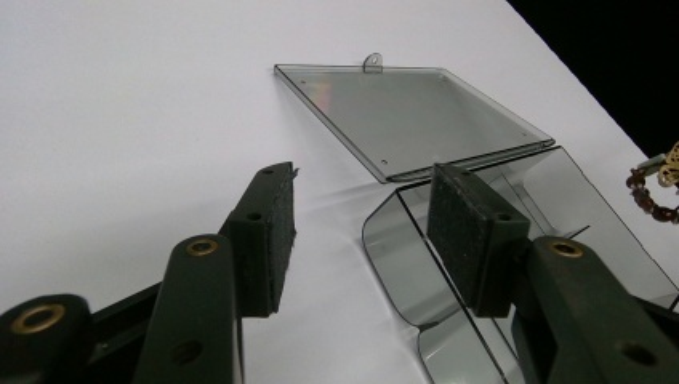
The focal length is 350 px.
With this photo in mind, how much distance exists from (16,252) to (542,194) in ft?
1.059

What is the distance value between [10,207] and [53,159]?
1.00 inches

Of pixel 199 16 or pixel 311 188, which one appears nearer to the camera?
pixel 311 188

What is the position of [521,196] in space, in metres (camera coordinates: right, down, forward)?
(0.149, 0.003, 0.284)

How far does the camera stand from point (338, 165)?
8.59 inches

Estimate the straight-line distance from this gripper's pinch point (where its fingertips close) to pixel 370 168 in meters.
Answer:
0.063

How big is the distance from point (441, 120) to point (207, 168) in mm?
162

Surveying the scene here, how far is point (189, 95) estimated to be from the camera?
0.196m

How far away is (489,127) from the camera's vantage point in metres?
0.261

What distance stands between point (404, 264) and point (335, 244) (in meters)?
0.040

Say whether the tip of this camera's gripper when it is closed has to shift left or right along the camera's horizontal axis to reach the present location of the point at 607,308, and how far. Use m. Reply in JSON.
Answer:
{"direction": "right", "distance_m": 0.023}

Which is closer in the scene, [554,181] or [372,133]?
[372,133]

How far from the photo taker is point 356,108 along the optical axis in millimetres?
231

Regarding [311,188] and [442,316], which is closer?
[442,316]

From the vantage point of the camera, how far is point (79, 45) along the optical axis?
181 millimetres

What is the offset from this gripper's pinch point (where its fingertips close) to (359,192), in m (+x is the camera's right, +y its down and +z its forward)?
(0.002, -0.002, 0.102)

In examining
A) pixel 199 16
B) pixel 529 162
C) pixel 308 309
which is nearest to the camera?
pixel 308 309

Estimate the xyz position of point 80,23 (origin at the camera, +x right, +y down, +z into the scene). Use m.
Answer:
(-0.142, -0.093, 0.189)

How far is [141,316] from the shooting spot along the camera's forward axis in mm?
57

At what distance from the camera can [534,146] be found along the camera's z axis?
0.246 m

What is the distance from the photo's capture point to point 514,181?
289mm

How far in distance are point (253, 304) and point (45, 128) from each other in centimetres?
14.9

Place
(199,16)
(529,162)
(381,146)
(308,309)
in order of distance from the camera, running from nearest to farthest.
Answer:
1. (308,309)
2. (381,146)
3. (199,16)
4. (529,162)

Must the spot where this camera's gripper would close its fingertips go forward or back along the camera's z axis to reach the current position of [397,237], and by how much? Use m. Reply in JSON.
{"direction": "forward", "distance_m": 0.056}

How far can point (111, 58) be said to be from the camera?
0.186m

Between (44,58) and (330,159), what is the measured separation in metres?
0.154

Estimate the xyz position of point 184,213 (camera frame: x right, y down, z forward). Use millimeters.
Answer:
(-72, 10, 161)
